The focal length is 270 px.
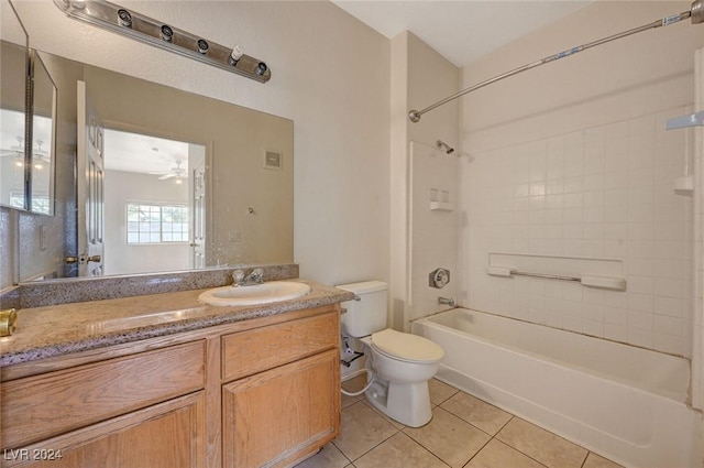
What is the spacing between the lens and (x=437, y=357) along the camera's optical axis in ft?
5.08

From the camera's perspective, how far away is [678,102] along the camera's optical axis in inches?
63.9

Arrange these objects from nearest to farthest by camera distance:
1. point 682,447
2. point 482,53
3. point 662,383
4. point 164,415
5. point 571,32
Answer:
1. point 164,415
2. point 682,447
3. point 662,383
4. point 571,32
5. point 482,53

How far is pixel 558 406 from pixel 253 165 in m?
2.26

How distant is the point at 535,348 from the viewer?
2.16 m

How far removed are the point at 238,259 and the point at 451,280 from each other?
1.96 meters

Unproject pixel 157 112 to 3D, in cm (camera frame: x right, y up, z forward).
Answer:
(-96, 60, 132)

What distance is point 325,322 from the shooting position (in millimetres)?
1272

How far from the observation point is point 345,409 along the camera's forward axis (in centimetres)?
175

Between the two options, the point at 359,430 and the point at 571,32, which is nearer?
the point at 359,430

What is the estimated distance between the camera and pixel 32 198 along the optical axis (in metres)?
0.99

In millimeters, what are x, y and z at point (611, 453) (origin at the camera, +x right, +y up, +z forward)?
(1316, -1112, 1361)

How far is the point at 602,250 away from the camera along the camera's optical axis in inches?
75.0

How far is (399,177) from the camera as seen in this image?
2260 millimetres

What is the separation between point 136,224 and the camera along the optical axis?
1255 mm

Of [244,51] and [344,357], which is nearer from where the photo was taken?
[244,51]

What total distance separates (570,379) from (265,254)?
1886 millimetres

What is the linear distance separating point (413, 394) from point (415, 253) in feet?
3.44

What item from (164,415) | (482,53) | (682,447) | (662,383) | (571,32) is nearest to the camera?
(164,415)

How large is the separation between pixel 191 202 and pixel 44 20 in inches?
34.0

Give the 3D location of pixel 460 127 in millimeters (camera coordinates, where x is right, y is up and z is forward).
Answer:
(1092, 1076, 2701)

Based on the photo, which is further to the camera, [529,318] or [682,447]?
[529,318]

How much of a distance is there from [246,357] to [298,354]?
9.0 inches
